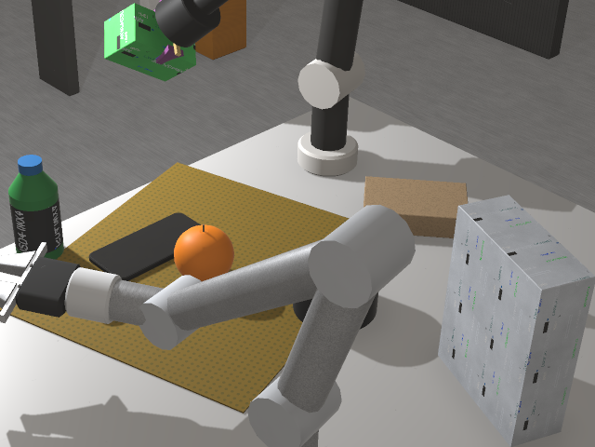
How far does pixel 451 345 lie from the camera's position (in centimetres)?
126.2

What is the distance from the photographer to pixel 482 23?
12.030ft

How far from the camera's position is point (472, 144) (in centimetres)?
305.2

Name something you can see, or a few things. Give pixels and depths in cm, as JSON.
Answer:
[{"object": "phone", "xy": [142, 248], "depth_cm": 144.6}]

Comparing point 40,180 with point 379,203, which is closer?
point 40,180

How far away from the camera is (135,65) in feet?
5.72

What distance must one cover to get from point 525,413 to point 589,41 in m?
2.74

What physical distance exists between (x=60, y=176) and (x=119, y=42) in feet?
3.95

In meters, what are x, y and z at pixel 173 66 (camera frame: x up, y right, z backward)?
(0.252, -0.199, -1.756)

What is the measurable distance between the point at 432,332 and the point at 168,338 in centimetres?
34.3

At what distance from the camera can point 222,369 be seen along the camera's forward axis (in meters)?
1.26

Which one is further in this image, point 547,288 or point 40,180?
point 40,180

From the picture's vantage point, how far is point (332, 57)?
1.54 metres

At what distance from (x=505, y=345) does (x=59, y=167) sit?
6.384ft

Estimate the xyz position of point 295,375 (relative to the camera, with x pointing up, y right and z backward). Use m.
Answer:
(-0.130, -0.002, -0.935)

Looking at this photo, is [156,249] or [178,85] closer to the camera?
[156,249]

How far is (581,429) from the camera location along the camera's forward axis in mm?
1205

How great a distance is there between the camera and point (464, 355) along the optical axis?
4.059ft
